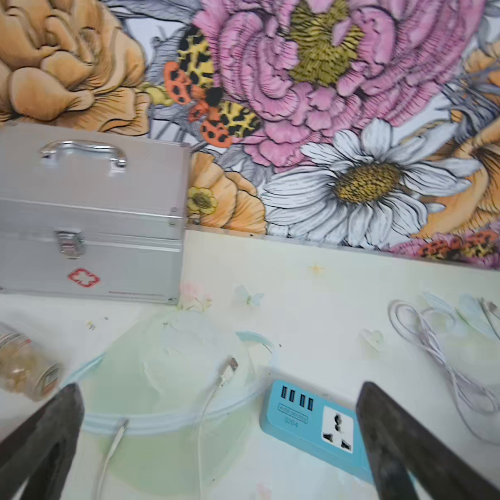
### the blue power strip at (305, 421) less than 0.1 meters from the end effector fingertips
No

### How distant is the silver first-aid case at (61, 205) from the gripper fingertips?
I estimate 0.263 meters.

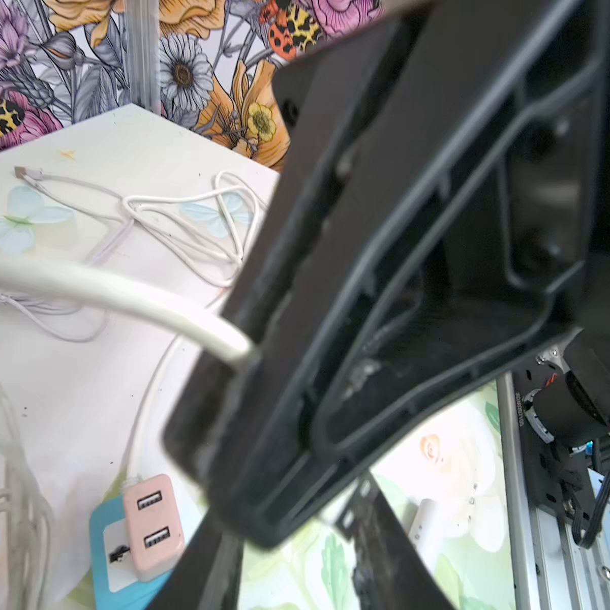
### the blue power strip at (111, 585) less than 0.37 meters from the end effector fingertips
Yes

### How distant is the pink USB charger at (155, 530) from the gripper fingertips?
I estimate 0.138 meters.

